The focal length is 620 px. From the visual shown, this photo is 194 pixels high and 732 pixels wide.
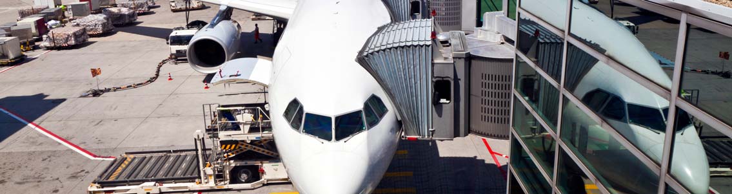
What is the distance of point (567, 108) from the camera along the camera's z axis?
823cm

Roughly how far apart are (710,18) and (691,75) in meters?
0.64

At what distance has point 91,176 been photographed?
18.8 m

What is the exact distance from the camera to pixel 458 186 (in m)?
17.3

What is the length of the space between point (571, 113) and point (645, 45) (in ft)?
6.34

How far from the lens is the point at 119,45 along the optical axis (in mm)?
38406

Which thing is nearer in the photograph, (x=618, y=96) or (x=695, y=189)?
(x=695, y=189)

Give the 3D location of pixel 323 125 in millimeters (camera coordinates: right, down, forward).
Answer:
(-857, 577, 12523)

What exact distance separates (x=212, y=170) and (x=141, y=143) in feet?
17.3

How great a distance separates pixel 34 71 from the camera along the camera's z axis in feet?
106

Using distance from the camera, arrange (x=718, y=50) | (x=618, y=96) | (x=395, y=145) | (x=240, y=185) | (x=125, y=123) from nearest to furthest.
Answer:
(x=718, y=50), (x=618, y=96), (x=395, y=145), (x=240, y=185), (x=125, y=123)

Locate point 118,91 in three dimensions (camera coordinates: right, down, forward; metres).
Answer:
(-11.12, -0.25, 27.94)

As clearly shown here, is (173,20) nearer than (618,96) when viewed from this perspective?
No

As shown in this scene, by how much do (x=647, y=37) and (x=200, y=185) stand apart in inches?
540

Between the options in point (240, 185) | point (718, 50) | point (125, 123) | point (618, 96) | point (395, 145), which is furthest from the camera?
point (125, 123)

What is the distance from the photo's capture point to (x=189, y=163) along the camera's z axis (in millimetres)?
18875

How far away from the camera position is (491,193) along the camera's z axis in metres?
16.9

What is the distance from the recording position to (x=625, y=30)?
22.1ft

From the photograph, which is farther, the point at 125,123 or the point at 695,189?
the point at 125,123

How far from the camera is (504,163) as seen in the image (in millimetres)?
18969

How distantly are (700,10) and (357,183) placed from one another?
7960 millimetres

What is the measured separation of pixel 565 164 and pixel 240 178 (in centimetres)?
1122

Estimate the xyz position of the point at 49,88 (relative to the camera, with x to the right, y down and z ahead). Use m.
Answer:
(-14.59, -0.37, 28.67)
